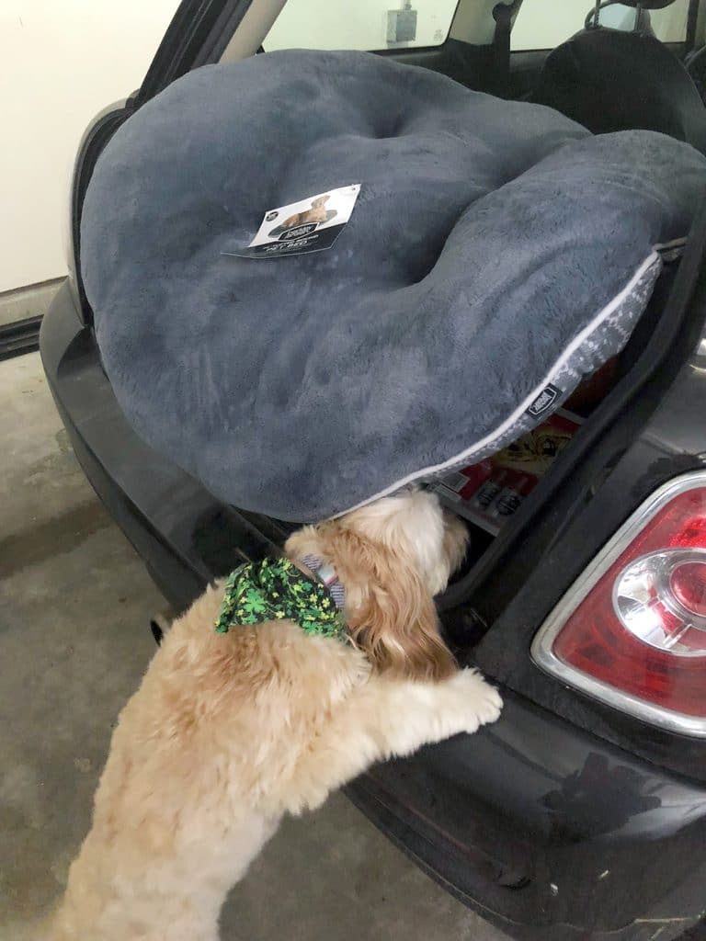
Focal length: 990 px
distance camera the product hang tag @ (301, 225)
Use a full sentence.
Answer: The product hang tag @ (301, 225) sits 1.40 m from the camera.
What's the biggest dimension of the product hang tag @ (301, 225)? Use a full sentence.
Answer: In real life, the product hang tag @ (301, 225) is about 0.21 m long.
